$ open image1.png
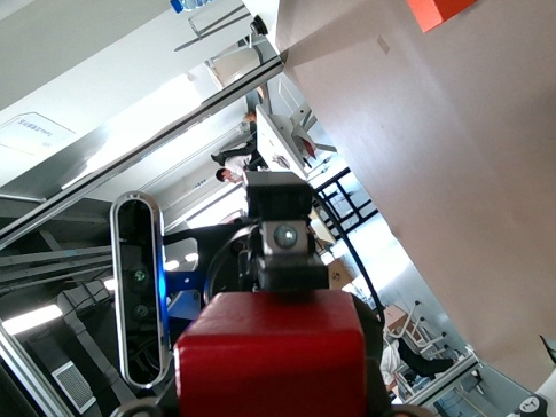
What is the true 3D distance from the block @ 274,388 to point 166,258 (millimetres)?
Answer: 240 millimeters
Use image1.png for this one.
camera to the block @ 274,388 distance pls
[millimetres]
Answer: 118 millimeters
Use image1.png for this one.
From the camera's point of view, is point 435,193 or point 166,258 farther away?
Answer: point 435,193
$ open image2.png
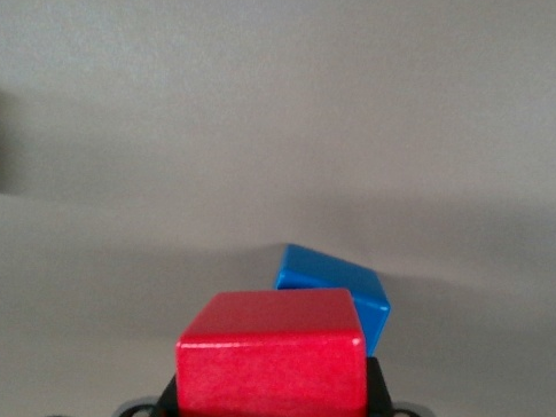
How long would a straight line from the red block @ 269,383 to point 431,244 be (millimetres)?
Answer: 132 millimeters
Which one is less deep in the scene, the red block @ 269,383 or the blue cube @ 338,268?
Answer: the red block
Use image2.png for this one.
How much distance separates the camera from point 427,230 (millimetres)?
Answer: 221 millimeters
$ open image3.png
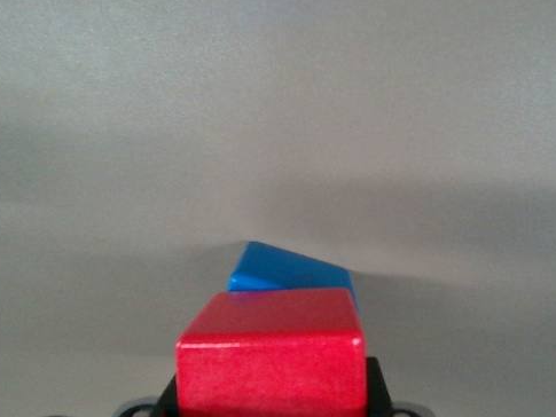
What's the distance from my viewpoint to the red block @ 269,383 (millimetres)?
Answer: 118 millimeters
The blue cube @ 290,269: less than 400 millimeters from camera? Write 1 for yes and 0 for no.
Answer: 1
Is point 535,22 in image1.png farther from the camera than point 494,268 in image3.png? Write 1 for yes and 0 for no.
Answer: 1
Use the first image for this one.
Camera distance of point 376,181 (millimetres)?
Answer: 1190 millimeters
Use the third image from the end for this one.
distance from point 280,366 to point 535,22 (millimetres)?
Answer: 446 millimeters
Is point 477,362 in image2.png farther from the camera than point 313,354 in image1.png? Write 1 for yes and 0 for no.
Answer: 1
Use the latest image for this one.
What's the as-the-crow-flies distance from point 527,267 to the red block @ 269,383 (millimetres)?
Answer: 144 millimeters
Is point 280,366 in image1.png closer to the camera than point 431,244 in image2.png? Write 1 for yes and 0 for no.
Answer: 1
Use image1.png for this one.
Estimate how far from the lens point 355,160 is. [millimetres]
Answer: 1262 millimeters
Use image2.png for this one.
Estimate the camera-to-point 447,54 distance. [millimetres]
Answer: 206 millimeters
